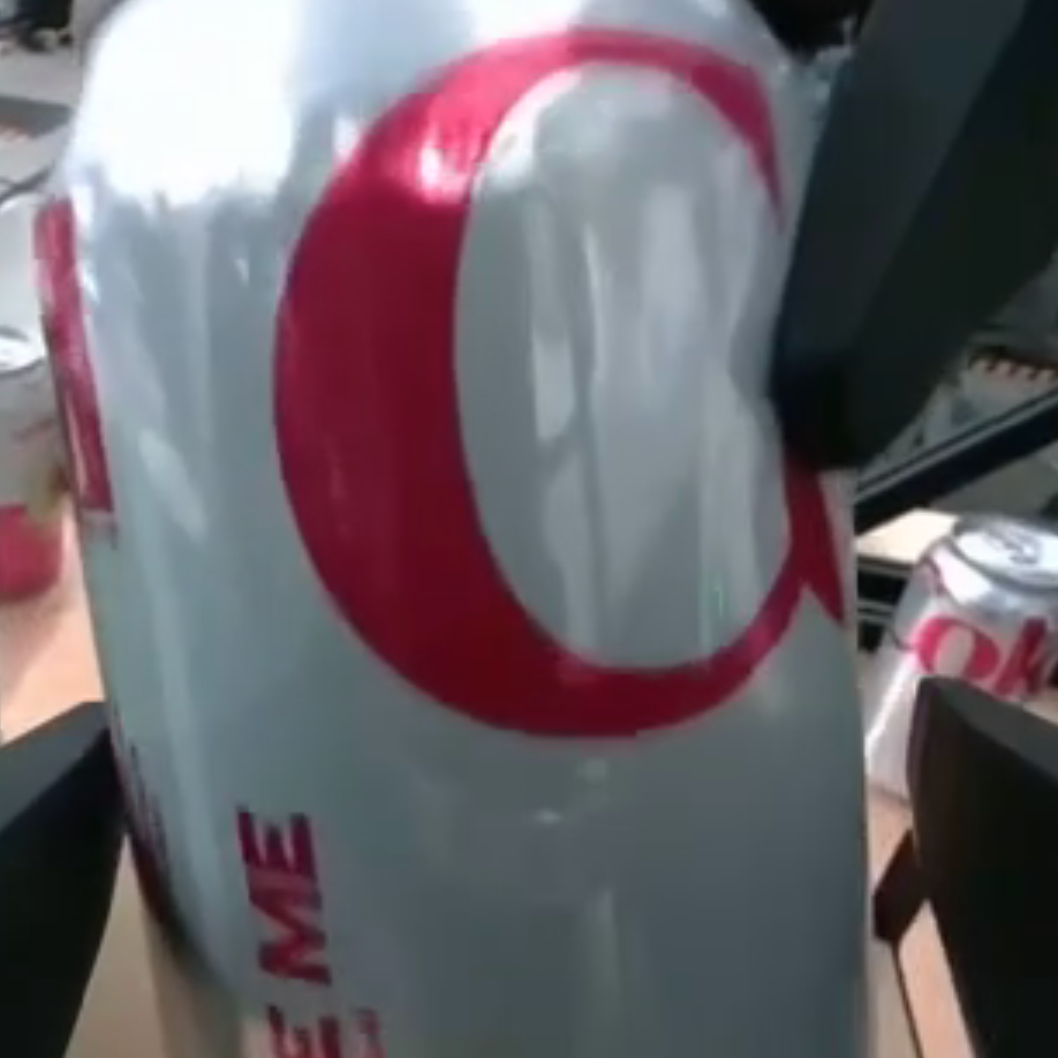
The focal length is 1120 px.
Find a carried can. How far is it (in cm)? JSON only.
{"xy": [465, 537], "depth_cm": 7.3}
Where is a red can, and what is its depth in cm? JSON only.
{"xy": [994, 606], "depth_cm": 44.6}
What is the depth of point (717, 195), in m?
0.072
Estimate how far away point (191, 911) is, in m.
0.087
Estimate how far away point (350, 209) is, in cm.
7.0
